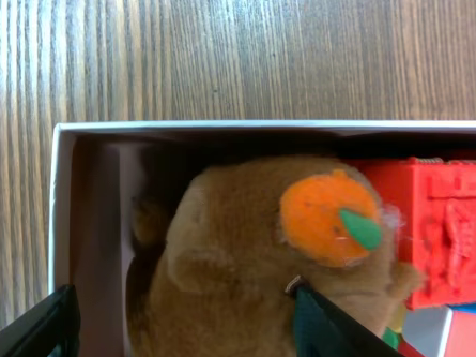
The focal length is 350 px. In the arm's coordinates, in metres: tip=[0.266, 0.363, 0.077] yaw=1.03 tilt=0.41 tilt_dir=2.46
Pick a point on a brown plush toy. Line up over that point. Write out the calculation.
Brown plush toy: pixel (279, 219)
Going straight down, the gripper lands at: (187, 291)
Error right in the picture ≈ 0.025 m
Error up in the picture ≈ 0.022 m
Picture right, in the arm's axes = (cos(yaw), sin(yaw)) = (cos(1.03), sin(1.03)) = (0.515, 0.857)
Picture up, in the arm's axes = (-sin(yaw), cos(yaw)) = (-0.857, 0.515)
Move = error right × picture right + error up × picture up = 0.025 × (0.515, 0.857) + 0.022 × (-0.857, 0.515) = (-0.006, 0.033) m
New position = tip + move = (0.266, 0.363) + (-0.006, 0.033) = (0.260, 0.396) m
Distance to move = √((-0.006)² + 0.033²) = 0.034 m
Lined up to begin with (within 0.02 m)? 0.034 ≥ 0.02, so no
